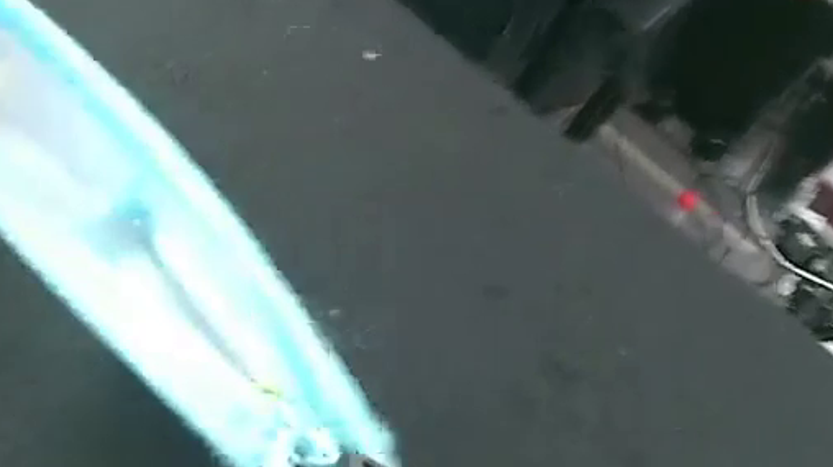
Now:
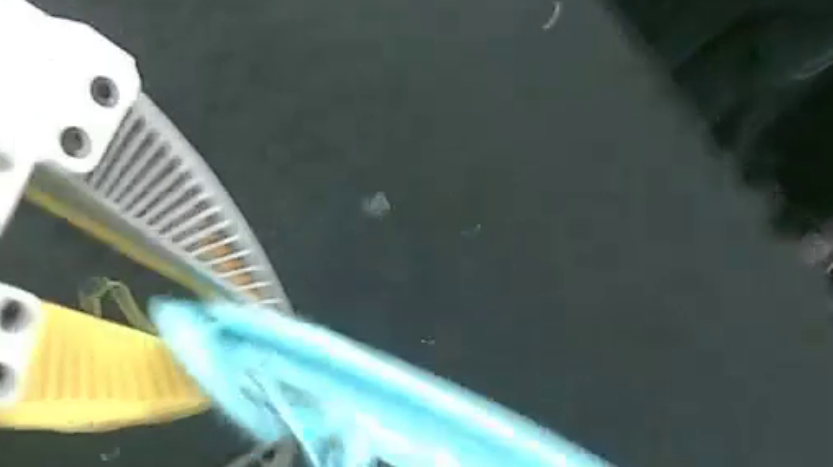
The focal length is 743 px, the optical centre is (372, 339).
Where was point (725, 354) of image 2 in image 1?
[672, 388]
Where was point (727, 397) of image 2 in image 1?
[683, 435]
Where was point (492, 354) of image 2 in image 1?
[417, 459]
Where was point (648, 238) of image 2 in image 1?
[565, 281]
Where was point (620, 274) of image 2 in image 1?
[542, 329]
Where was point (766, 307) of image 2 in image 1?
[707, 322]
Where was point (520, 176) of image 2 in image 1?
[413, 250]
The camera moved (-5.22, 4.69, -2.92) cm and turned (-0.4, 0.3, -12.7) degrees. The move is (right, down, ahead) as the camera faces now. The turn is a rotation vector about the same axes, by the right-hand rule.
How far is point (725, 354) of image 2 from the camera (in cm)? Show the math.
Match in image 1: (672, 388)
Lens distortion: small
With the camera's turn undone = (672, 388) rotated by (0.4, -0.3, 12.7) degrees = (650, 447)
Disparity in y = 447 - 354 = 93 px
Pixels from centre = 447 - 339 = 108 px
Depth = (focal length * move down - pixels from centre * move ahead) / disparity = (743 * 4.69 - 108 * (-2.92)) / 93 = (3484.67 - (-315.36)) / 93 = 3800.03 / 93 = 40.9 cm
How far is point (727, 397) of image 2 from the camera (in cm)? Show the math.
Match in image 1: (683, 435)
Lens distortion: small
With the camera's turn undone = (683, 435) rotated by (0.4, -0.3, 12.7) degrees = (650, 495)
Disparity in y = 495 - 397 = 98 px
Pixels from centre = 495 - 339 = 156 px
Depth = (focal length * move down - pixels from centre * move ahead) / disparity = (743 * 4.69 - 156 * (-2.92)) / 98 = (3484.67 - (-455.52)) / 98 = 3940.19 / 98 = 40.2 cm
